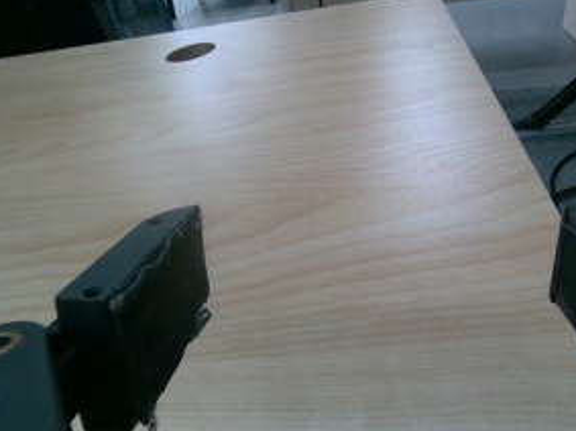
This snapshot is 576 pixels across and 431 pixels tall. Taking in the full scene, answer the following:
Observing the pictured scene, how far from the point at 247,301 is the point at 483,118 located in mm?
167

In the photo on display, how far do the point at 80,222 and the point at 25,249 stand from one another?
2.8 centimetres

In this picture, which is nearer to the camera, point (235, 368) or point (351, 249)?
point (235, 368)

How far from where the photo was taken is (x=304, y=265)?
7.24 inches

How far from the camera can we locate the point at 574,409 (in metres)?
0.115

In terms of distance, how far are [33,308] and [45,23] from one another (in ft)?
5.101

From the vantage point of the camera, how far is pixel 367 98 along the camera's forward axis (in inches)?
11.35

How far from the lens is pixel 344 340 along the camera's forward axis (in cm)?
15.2

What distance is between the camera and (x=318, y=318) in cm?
16.2

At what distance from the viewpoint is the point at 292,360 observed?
0.151m

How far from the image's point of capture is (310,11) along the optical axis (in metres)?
0.481

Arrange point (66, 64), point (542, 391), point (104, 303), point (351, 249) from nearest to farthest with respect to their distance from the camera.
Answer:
1. point (104, 303)
2. point (542, 391)
3. point (351, 249)
4. point (66, 64)

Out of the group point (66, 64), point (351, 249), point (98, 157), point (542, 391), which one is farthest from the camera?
point (66, 64)

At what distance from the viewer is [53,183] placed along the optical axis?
11.40 inches

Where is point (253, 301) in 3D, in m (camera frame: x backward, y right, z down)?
(-0.176, -0.013, 0.034)

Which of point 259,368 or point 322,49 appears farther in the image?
point 322,49

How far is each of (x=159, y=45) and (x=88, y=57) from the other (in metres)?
0.081

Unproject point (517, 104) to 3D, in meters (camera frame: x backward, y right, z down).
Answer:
(-1.476, 0.818, -0.395)

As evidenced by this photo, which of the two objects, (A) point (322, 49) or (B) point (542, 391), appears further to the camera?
(A) point (322, 49)

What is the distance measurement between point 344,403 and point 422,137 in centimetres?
15.6

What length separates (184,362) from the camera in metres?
0.162

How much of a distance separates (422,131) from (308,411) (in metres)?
0.168

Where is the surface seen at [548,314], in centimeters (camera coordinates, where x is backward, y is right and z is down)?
(-13.9, 8.7, 3.3)
